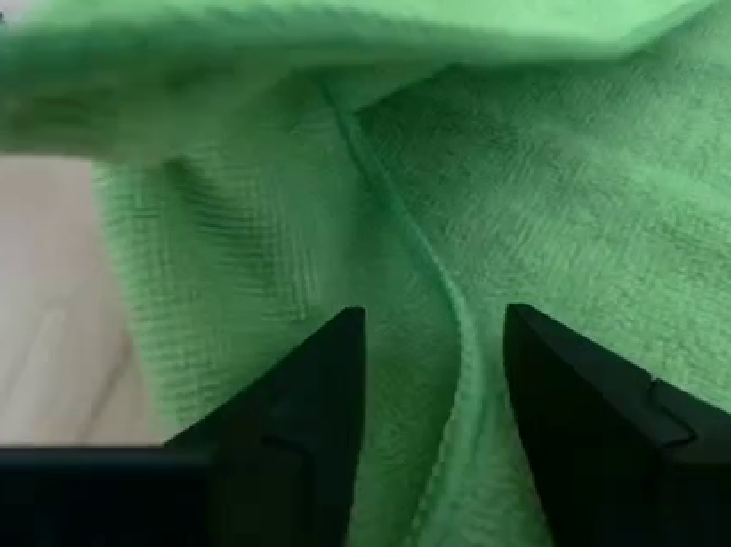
Robot, is the green cloth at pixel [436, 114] under 5 centimeters from your finger tips?
1. No
2. Yes

1.

